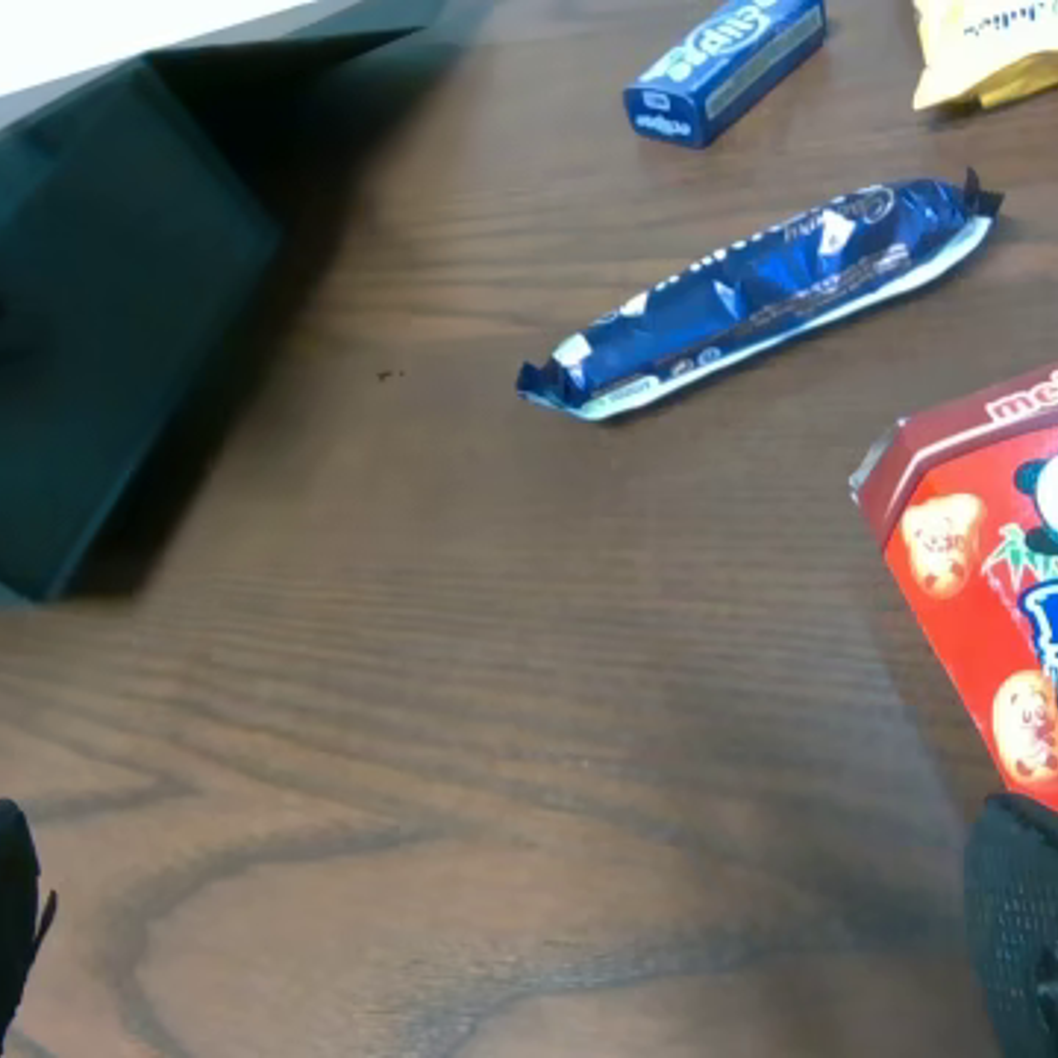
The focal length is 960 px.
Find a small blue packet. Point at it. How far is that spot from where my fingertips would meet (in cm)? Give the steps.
Where the fingertips would meet: at (483, 874), depth ≈ 9.5 cm
Small blue packet: at (868, 248), depth ≈ 27.4 cm
Ahead = object depth - fingertip depth = 27.4 - 9.5 = 17.9 cm
Right of the fingertips ≈ 11.1 cm
Down from the fingertips ≈ -11.5 cm
Distance = √(ahead² + right² + down²) = √(17.9² + 11.1² + (-11.5)²) = 24.0 cm
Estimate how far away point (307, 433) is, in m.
0.356
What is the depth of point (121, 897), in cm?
26.3
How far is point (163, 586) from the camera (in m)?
0.334
